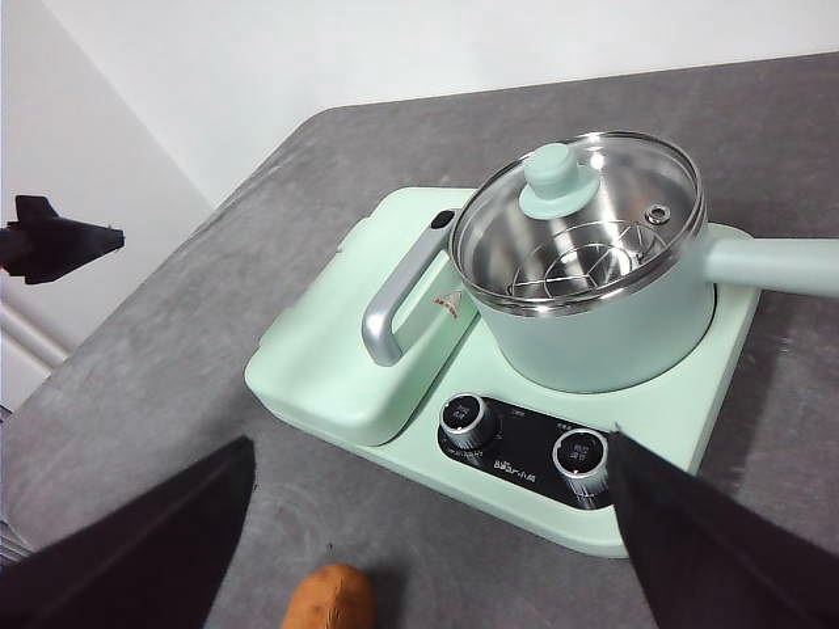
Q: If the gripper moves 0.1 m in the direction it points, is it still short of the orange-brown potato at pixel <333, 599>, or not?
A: Yes.
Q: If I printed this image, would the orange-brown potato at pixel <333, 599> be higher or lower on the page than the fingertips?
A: In the image, the orange-brown potato at pixel <333, 599> appears lower than the fingertips.
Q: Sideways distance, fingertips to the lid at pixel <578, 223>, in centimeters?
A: Estimate: 9 cm right.
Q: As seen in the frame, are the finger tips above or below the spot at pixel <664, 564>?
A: The finger tips appear above the spot at pixel <664, 564> in the frame.
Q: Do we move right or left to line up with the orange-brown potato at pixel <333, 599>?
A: Going by the photo, left.
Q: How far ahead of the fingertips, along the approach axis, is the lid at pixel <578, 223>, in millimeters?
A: 250 mm ahead.
